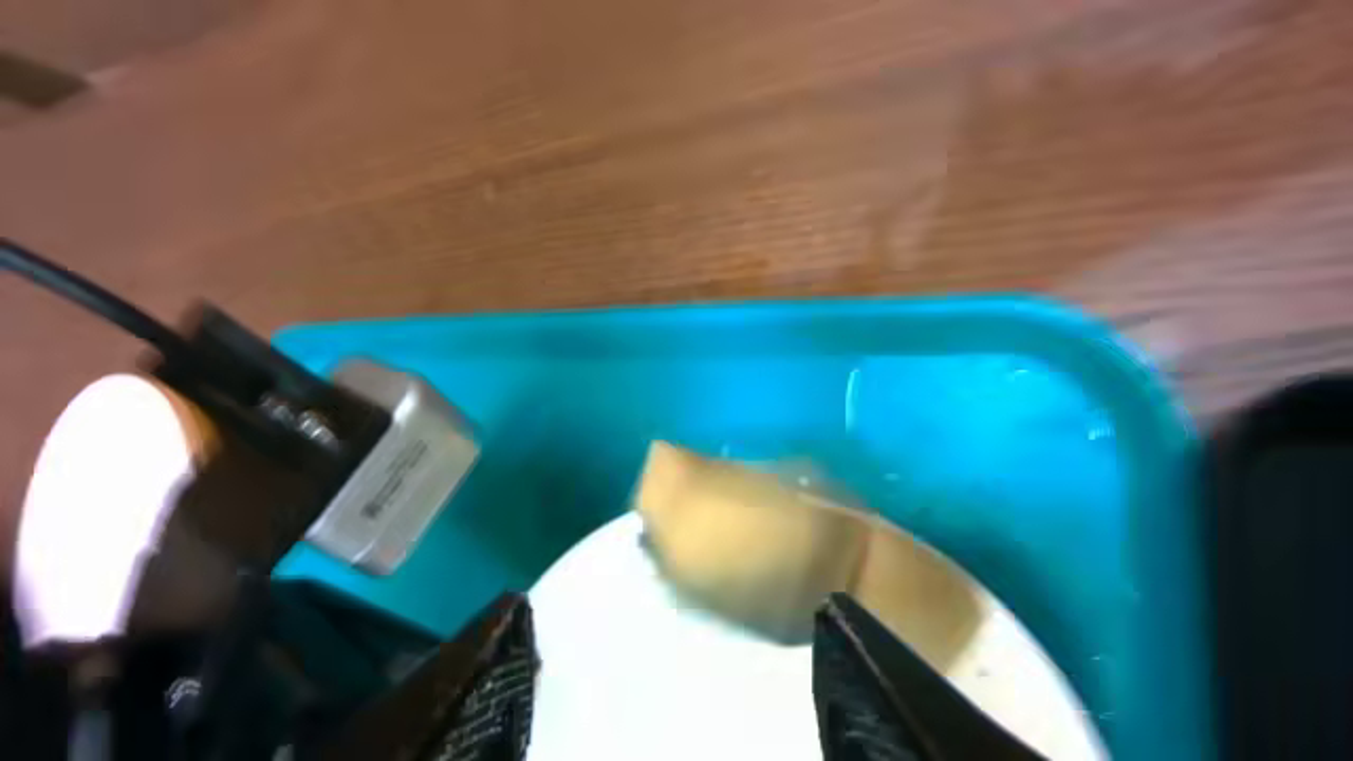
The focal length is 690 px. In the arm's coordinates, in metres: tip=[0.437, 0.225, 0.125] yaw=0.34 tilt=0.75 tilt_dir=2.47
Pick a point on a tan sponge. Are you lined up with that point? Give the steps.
Tan sponge: pixel (740, 554)
Spot straight below the gripper: (827, 577)
Error right in the picture ≈ -0.022 m
Error up in the picture ≈ 0.005 m
Picture right, in the arm's axes = (cos(yaw), sin(yaw)) = (cos(0.34), sin(0.34)) = (0.943, 0.333)
Picture up, in the arm's axes = (-sin(yaw), cos(yaw)) = (-0.333, 0.943)
Move = error right × picture right + error up × picture up = -0.022 × (0.943, 0.333) + 0.005 × (-0.333, 0.943) = (-0.022, -0.003) m
Goal = tip + move = (0.437, 0.225) + (-0.022, -0.003) = (0.415, 0.222) m
Length of the move = √((-0.022)² + (-0.003)²) = 0.022 m
Lined up (within 0.02 m)? 0.022 ≥ 0.02, so no
